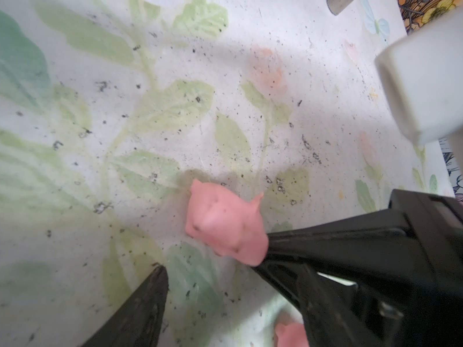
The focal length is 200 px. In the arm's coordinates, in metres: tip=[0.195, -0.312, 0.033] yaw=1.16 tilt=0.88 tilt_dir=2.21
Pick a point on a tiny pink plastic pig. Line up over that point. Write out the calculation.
Tiny pink plastic pig: pixel (292, 335)
Going straight down, the gripper lands at: (213, 270)
Gap right in the picture: about 0.049 m
Gap up in the picture: about -0.037 m
Picture right, in the arm's axes = (cos(yaw), sin(yaw)) = (cos(1.16), sin(1.16)) = (0.399, 0.917)
Picture up, in the arm's axes = (-sin(yaw), cos(yaw)) = (-0.917, 0.399)
Move = gap right * picture right + gap up * picture up = 0.049 * (0.399, 0.917) + (-0.037) * (-0.917, 0.399) = (0.053, 0.030) m
Goal = tip + move = (0.195, -0.312) + (0.053, 0.030) = (0.248, -0.282) m
Length of the move = sqrt(0.053^2 + 0.030^2) = 0.061 m
Lined up before the move (within 0.02 m)? 0.061 >= 0.02, so no
